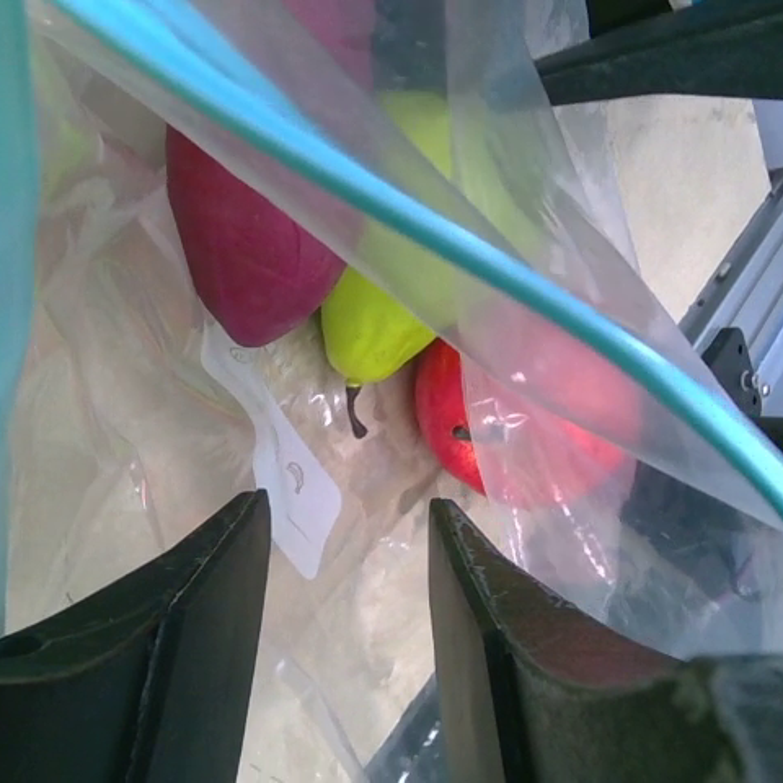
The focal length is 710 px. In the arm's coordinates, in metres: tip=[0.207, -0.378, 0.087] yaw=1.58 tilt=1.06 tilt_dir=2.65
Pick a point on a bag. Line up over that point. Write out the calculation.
Bag: at (168, 416)
Spot straight below the gripper: (185, 483)
Gap right in the image ≈ -0.006 m
Gap up in the image ≈ 0.019 m
Image right, in the arm's axes = (cos(yaw), sin(yaw)) = (cos(1.58), sin(1.58)) = (-0.009, 1.000)
Image up, in the arm's axes = (-sin(yaw), cos(yaw)) = (-1.000, -0.009)
Move = gap right × image right + gap up × image up = -0.006 × (-0.009, 1.000) + 0.019 × (-1.000, -0.009) = (-0.019, -0.006) m
Target = tip + move = (0.207, -0.378) + (-0.019, -0.006) = (0.188, -0.384) m
Distance to move = √((-0.019)² + (-0.006)²) = 0.01992 m
Lined up already (within 0.02 m)? 0.01992 < 0.02, so yes
